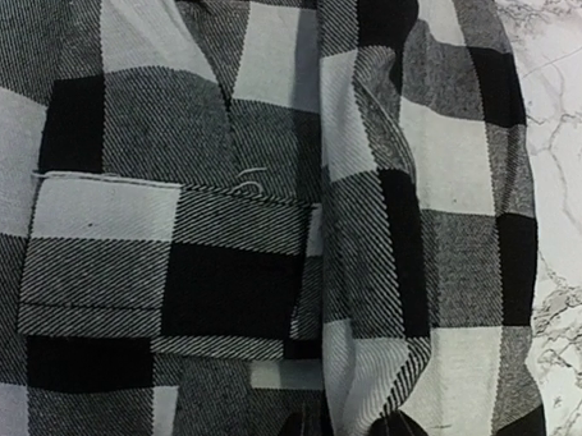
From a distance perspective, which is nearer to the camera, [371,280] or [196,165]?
[371,280]

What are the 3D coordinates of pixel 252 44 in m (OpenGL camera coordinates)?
(-0.014, 0.057, -0.134)

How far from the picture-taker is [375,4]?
11.5 centimetres

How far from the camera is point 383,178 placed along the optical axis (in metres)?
0.10

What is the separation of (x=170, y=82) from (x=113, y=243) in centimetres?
4.7

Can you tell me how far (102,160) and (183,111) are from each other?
0.087ft

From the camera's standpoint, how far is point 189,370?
0.12m

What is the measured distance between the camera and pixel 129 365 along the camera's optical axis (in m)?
0.11

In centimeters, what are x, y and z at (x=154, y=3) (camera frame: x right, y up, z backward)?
(-4.2, 6.2, -11.2)

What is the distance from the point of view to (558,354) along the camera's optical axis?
7.55 inches

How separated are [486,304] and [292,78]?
9.6cm

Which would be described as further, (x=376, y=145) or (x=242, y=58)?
(x=242, y=58)

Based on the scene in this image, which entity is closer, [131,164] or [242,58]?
[131,164]

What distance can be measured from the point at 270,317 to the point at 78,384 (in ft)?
0.19

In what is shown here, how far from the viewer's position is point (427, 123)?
144 millimetres

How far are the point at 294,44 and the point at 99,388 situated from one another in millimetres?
121

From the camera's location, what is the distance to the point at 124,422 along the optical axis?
0.11 meters

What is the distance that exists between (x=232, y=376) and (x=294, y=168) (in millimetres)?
65

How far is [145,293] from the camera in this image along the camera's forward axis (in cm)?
11.1

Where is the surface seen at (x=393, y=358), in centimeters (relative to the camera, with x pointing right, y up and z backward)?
(2.2, -3.1, -9.0)

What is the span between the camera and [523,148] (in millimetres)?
151
